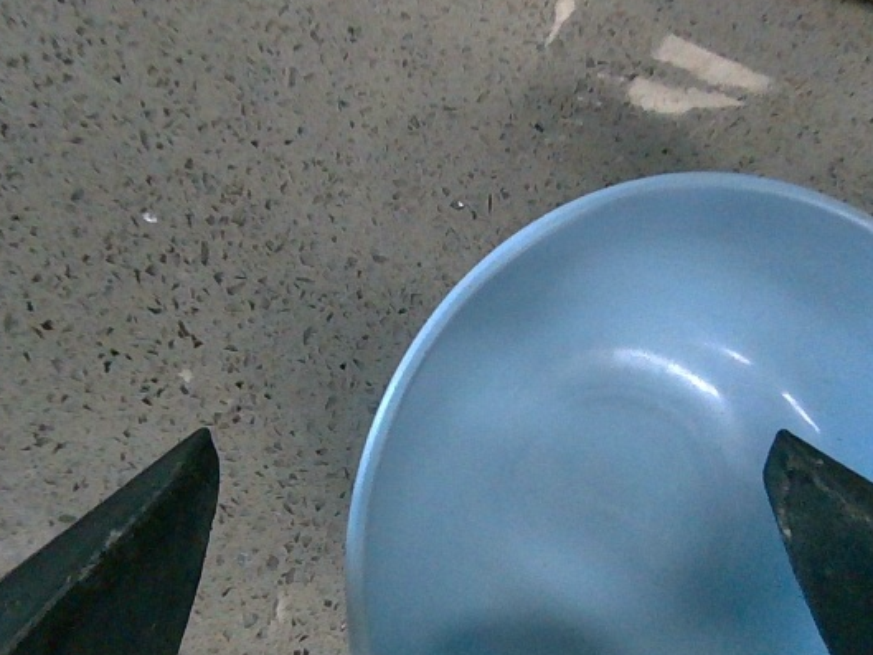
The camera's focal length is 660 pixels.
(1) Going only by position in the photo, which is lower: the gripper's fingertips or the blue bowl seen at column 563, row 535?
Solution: the blue bowl seen at column 563, row 535
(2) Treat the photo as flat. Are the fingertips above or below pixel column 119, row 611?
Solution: above
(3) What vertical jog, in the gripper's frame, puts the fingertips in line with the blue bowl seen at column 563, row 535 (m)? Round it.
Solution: down: 0.05
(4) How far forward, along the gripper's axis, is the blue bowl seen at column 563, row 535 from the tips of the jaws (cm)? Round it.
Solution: 3
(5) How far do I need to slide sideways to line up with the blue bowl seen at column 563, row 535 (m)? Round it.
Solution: right: 0.02
